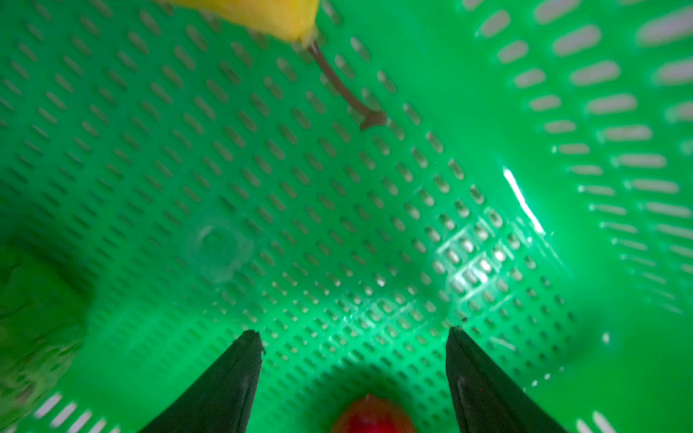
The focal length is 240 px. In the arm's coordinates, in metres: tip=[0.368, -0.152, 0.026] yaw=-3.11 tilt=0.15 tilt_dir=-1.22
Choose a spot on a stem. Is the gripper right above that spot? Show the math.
Stem: at (376, 118)
Spot straight below the gripper: (349, 321)
Offset right in the image: about 0.009 m
Offset up in the image: about 0.079 m
Image right, in the arm's axes = (cos(yaw), sin(yaw)) = (cos(-3.11), sin(-3.11)) = (-1.000, -0.032)
Image up, in the arm's axes = (-sin(yaw), cos(yaw)) = (0.032, -1.000)
Move = offset right * image right + offset up * image up = 0.009 * (-1.000, -0.032) + 0.079 * (0.032, -1.000) = (-0.006, -0.079) m
Goal = tip + move = (0.368, -0.152) + (-0.006, -0.079) = (0.362, -0.231) m
Length of the move = sqrt((-0.006)^2 + (-0.079)^2) = 0.079 m
Lined up (within 0.02 m)? 0.079 >= 0.02, so no
